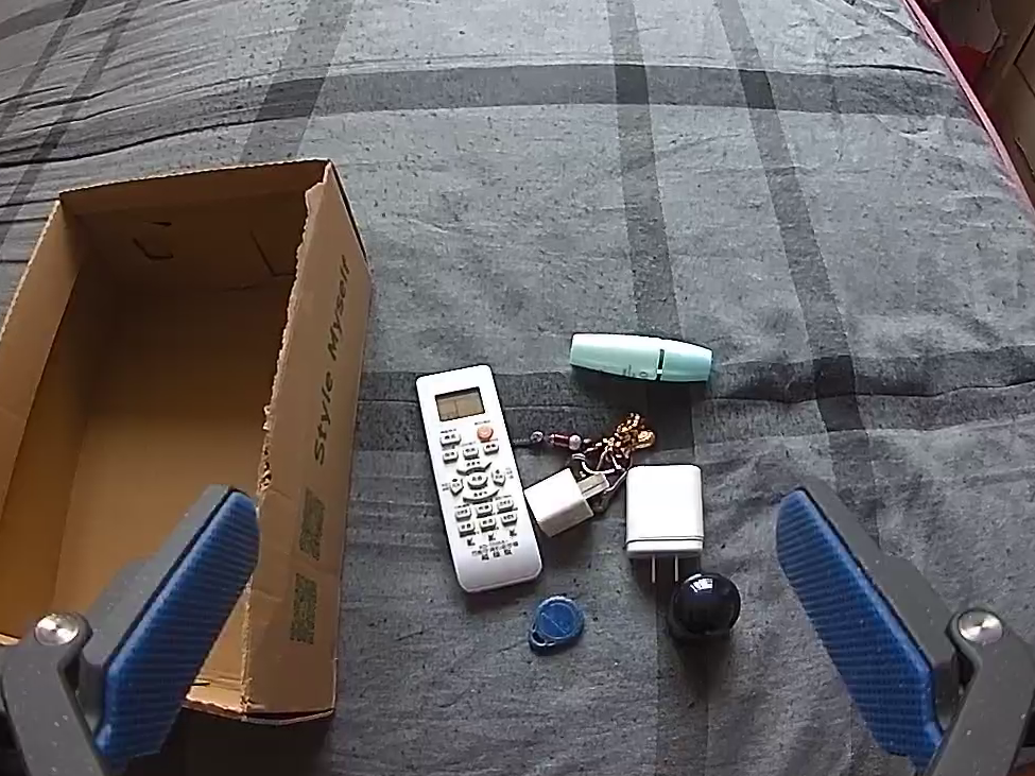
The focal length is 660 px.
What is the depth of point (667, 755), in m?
0.281
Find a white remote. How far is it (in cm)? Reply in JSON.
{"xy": [489, 532], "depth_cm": 34.5}
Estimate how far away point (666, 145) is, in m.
0.508
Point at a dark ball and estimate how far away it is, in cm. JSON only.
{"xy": [707, 599], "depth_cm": 30.0}
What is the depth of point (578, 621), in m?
0.325
